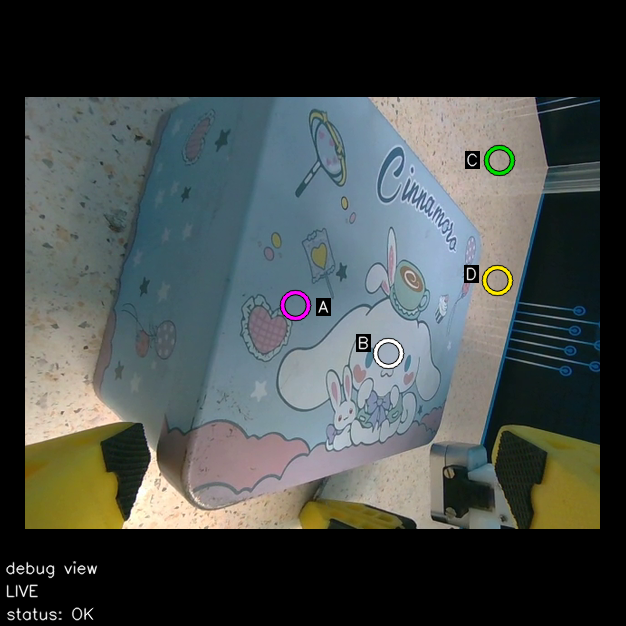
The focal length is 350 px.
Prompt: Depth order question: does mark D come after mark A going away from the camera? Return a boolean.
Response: true

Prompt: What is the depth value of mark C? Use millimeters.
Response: 442 mm

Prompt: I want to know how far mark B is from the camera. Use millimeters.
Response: 149 mm

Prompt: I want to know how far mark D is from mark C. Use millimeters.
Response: 171 mm

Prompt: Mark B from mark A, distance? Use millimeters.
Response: 61 mm

